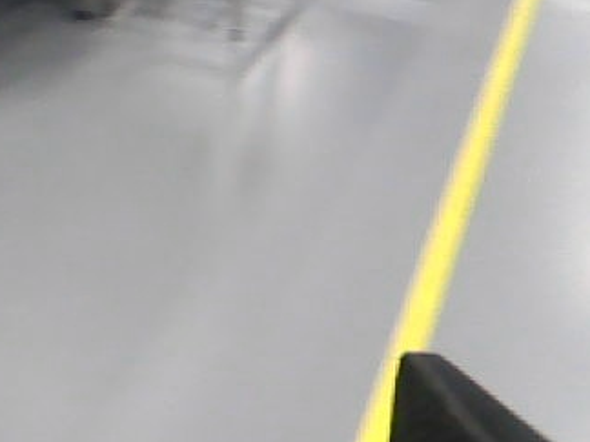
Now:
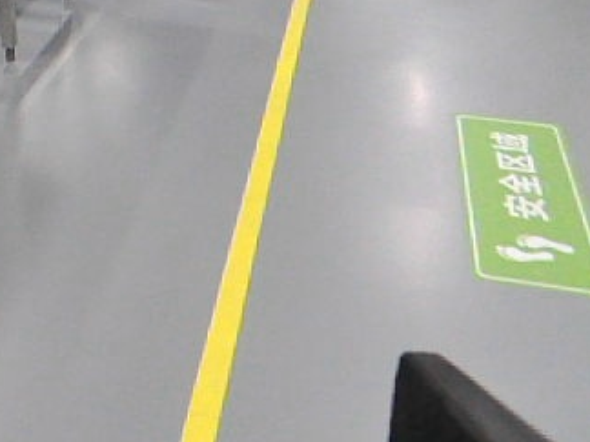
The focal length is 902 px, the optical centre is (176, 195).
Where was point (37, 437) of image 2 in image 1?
[250, 355]
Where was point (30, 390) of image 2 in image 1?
[244, 317]
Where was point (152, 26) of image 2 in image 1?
[368, 21]
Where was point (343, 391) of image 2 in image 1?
[536, 362]
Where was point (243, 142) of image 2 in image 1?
[452, 133]
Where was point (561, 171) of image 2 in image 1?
out of view
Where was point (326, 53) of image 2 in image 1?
[543, 60]
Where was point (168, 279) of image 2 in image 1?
[373, 243]
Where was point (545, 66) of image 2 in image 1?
out of view
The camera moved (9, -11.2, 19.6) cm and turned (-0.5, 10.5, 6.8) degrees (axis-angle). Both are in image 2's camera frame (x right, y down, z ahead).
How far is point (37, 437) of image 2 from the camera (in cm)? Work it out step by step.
Match in image 1: (250, 355)
Lens distortion: small
Without the rotation = (250, 355) rotated by (0.5, -10.5, -6.8) degrees = (103, 347)
Shift in y = 347 - 437 = -90 px
Pixels from centre = 347 - 195 = 152 px
Depth = (focal length * move down - pixels from centre * move ahead) / shift = (902 * (-11.2) - 152 * 19.6) / (-90) = (-10102.4 - 2979.2) / (-90) = -13081.6 / (-90) = 145.4 cm
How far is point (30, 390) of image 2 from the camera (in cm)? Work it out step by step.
Match in image 1: (244, 317)
Lens distortion: small
Without the rotation = (244, 317) rotated by (0.5, -10.5, -6.8) degrees = (92, 310)
Shift in y = 310 - 390 = -80 px
Pixels from centre = 310 - 195 = 115 px
Depth = (focal length * move down - pixels from centre * move ahead) / shift = (902 * (-11.2) - 115 * 19.6) / (-80) = (-10102.4 - 2254) / (-80) = -12356.4 / (-80) = 154.5 cm
